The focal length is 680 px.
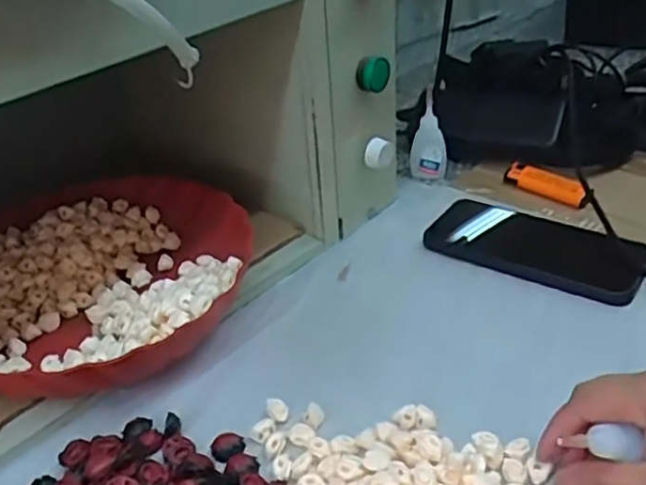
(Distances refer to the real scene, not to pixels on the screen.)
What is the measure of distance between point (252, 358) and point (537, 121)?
1.538 ft

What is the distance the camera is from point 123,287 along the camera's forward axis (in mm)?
522

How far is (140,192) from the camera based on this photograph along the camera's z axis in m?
0.607

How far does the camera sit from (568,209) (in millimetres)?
624

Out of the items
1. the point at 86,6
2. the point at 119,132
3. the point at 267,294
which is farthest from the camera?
the point at 119,132

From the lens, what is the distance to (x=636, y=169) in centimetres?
67.0

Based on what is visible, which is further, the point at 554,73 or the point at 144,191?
the point at 554,73

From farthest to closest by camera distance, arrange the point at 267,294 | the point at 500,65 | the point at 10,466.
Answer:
the point at 500,65 > the point at 267,294 > the point at 10,466

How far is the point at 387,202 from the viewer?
642 mm

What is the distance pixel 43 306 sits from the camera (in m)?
0.507

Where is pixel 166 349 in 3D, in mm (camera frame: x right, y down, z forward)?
(-100, 68, 430)

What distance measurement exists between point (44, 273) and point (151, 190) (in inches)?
4.90

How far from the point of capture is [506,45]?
0.783 metres

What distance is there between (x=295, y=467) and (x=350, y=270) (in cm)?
20.1

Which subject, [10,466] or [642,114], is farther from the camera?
[642,114]

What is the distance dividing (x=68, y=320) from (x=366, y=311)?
22.9cm

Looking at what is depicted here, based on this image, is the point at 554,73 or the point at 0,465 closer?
the point at 0,465

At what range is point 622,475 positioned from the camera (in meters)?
0.348

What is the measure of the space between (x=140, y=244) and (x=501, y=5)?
2.653 feet

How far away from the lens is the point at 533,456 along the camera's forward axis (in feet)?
1.273

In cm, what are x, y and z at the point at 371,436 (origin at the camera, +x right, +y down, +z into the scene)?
(2.8, 11.5, 40.3)

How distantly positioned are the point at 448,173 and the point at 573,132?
12.5cm

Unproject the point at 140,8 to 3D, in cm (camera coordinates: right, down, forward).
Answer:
(-9.7, -12.3, 35.4)
